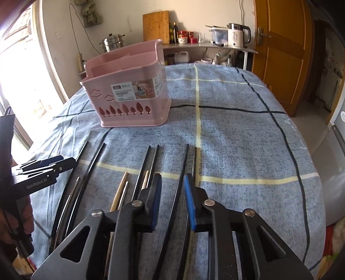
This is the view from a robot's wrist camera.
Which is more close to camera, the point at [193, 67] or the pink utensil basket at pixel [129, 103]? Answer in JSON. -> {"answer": "pink utensil basket at pixel [129, 103]"}
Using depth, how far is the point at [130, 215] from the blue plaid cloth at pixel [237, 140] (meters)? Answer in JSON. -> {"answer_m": 0.178}
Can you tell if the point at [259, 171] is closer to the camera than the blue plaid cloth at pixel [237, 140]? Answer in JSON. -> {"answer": true}
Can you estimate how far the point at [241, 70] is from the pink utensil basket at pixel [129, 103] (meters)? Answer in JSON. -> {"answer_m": 0.439}
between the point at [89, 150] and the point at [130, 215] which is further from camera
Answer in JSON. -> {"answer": "point at [89, 150]"}
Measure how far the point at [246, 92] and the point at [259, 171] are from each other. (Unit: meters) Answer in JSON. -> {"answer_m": 0.230}
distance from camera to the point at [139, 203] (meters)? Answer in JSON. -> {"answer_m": 0.077}
